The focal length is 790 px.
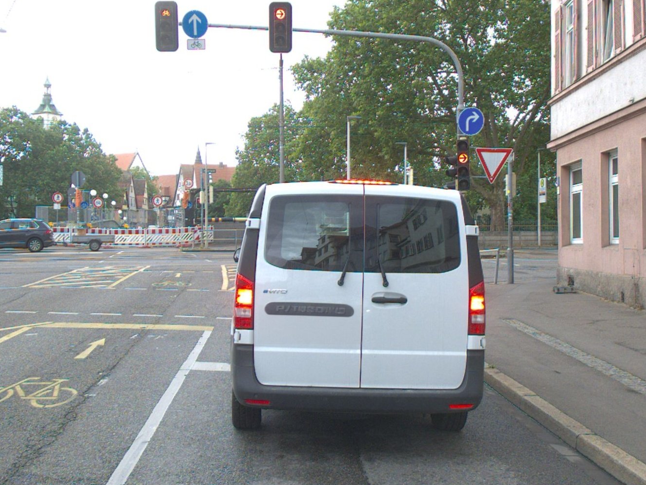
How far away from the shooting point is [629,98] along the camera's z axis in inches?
579

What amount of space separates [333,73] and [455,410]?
131 feet

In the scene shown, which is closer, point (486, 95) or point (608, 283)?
point (608, 283)

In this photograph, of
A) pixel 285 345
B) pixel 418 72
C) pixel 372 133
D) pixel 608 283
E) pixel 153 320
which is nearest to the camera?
pixel 285 345

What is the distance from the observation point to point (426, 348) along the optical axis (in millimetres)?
5474

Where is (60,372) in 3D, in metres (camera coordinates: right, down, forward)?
(-2.78, 1.31, 8.35)

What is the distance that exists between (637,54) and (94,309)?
34.9 ft

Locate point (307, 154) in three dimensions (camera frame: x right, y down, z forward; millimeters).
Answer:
(-935, -5238, 49080)

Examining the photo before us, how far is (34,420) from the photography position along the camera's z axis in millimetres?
6392

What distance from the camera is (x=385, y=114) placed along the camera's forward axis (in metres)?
41.6

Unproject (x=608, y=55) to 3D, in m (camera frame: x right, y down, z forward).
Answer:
(5.83, -3.64, 16.14)

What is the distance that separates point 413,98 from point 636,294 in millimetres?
28948

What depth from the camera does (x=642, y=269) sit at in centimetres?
1423

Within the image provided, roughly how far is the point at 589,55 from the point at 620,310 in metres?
5.75

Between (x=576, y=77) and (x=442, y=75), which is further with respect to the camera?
(x=442, y=75)

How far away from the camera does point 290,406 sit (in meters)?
5.33

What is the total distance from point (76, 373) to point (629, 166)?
10.9m

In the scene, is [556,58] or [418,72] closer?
[556,58]

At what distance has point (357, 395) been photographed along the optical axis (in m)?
5.34

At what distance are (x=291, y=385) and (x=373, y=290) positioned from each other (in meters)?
0.84

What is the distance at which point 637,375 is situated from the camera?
27.8 ft

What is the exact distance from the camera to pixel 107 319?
12.6 m

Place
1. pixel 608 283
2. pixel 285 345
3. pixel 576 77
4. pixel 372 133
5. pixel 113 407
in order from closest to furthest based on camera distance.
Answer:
1. pixel 285 345
2. pixel 113 407
3. pixel 608 283
4. pixel 576 77
5. pixel 372 133
